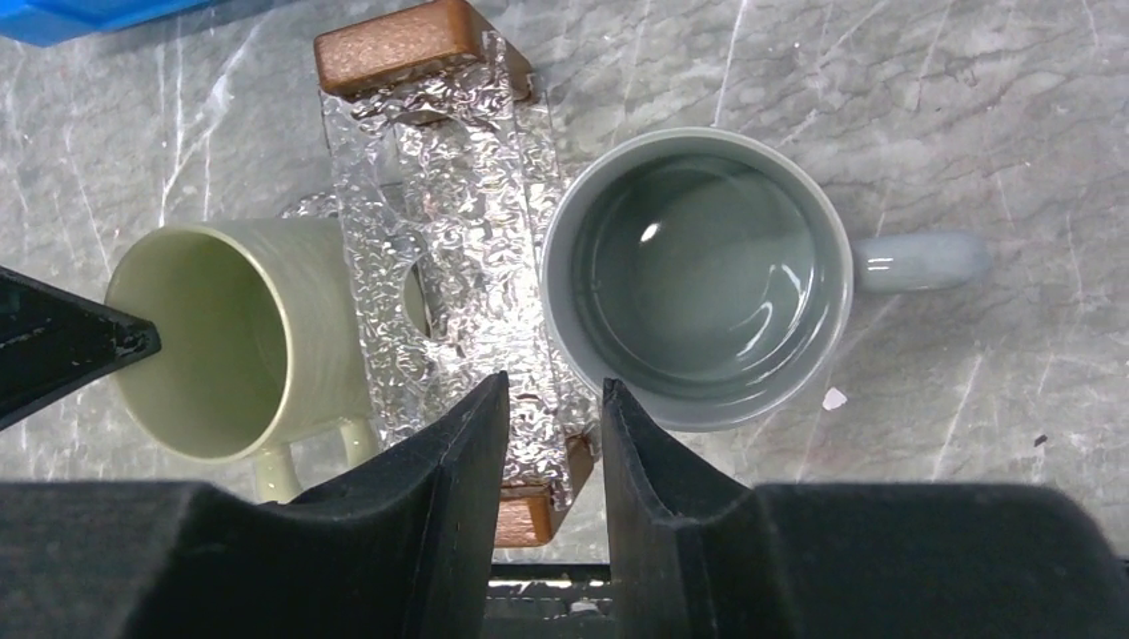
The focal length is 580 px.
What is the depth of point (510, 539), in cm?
20.4
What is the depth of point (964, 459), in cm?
23.8
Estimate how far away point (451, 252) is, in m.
0.21
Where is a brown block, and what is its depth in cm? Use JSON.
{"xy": [421, 40], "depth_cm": 19.2}
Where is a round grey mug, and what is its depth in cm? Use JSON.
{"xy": [703, 266], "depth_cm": 25.1}
